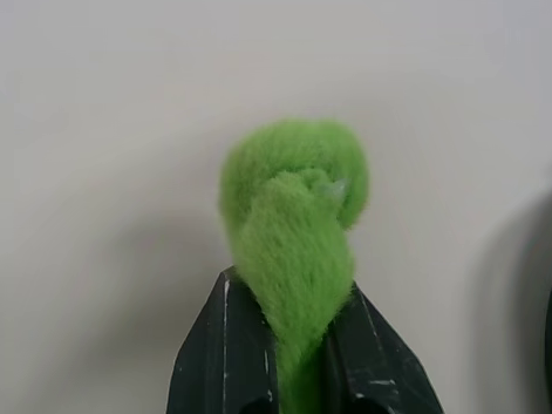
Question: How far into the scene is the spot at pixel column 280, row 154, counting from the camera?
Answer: 3.2 inches.

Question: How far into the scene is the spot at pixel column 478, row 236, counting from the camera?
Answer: 5.5 inches.

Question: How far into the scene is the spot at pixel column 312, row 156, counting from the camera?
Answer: 3.2 inches.

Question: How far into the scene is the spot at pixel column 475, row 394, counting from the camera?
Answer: 4.5 inches.

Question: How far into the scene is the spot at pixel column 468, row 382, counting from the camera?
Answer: 4.5 inches.

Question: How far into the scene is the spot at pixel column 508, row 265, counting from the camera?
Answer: 5.3 inches.

